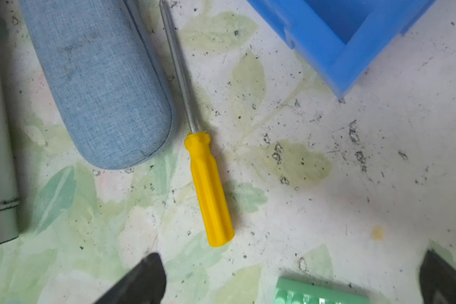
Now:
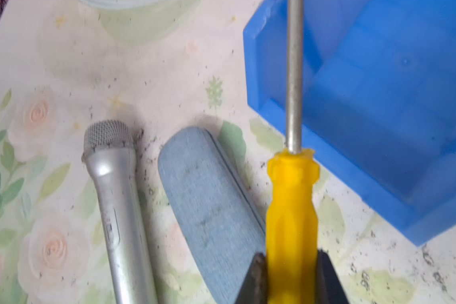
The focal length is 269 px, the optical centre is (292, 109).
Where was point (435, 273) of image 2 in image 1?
[358, 152]
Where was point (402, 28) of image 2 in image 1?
out of view
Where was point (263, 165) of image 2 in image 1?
[174, 5]
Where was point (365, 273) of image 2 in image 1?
[279, 145]
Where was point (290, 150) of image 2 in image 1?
moved
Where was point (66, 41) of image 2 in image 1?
out of view
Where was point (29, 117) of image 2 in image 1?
out of view
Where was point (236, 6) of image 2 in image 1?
out of view
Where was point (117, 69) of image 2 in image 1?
out of view
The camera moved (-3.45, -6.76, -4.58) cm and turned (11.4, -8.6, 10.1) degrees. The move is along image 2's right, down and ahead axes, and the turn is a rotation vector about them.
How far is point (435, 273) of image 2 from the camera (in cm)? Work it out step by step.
Same point in image 1: (358, 152)
Lens distortion: small, but non-square pixels can throw off triangulation
Depth: about 20.4 cm
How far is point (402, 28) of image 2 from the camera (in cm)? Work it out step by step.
Same point in image 1: out of view, so can't triangulate
Depth: about 24.8 cm
